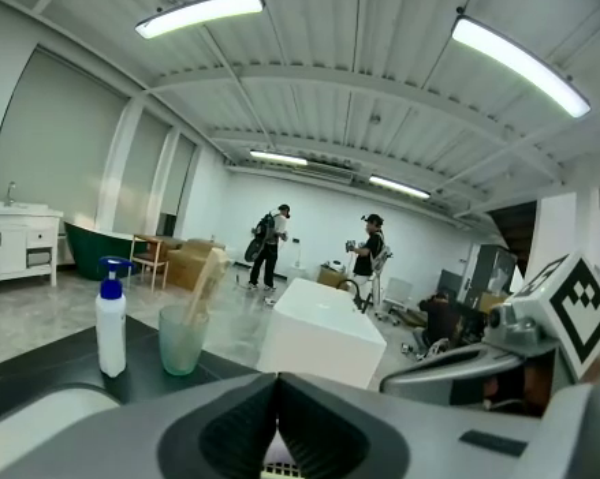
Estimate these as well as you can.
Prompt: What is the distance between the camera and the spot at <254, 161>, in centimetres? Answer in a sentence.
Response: That's 467 cm.

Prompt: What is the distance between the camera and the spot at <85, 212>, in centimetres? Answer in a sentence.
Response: That's 186 cm.

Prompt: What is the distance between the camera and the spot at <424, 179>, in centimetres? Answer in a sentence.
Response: That's 332 cm.

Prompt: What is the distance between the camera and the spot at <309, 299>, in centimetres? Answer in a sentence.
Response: That's 161 cm.

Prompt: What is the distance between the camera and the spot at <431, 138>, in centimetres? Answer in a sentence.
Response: That's 254 cm.

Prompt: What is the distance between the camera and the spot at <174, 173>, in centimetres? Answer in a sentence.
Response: That's 343 cm.

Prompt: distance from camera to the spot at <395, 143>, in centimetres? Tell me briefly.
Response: Around 300 cm.

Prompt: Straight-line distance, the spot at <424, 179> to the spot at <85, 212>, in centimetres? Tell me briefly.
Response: Around 507 cm, point to point.

